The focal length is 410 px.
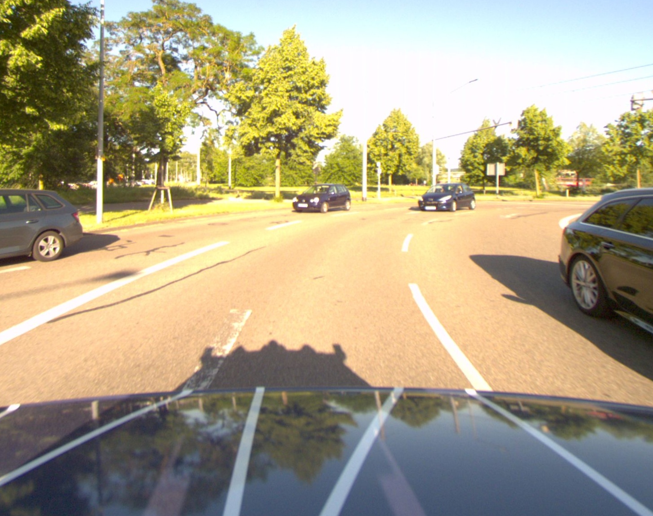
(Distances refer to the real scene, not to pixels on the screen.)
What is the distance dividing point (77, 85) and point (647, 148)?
49203mm

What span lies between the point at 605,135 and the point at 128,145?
53.2 metres

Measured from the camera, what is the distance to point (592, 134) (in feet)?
171

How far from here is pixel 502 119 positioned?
30855mm

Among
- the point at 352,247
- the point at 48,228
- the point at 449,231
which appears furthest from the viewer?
the point at 449,231

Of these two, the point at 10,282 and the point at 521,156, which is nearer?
the point at 10,282

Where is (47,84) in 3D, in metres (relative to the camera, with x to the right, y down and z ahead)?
(-7.58, -4.61, 9.48)

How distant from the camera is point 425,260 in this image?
8.88 meters

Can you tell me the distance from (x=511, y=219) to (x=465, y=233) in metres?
5.76

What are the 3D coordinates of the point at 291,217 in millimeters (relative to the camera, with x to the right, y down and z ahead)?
(-1656, -1806, 18320)

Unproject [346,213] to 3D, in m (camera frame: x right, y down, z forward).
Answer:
(0.86, -2.20, 20.53)

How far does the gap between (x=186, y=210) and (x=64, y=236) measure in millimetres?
13465

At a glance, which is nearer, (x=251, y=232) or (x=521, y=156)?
(x=251, y=232)

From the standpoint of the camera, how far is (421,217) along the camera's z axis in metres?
18.5

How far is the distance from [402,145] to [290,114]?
2283cm

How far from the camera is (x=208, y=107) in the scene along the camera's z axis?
28092 millimetres

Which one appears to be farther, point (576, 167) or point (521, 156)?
point (576, 167)

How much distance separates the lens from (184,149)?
732 inches

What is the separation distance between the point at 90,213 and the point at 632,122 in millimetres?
52091

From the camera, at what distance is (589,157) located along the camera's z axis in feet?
173

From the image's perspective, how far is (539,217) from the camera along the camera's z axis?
1915cm

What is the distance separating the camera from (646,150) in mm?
43223

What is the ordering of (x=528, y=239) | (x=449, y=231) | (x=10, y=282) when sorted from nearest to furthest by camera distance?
(x=10, y=282)
(x=528, y=239)
(x=449, y=231)
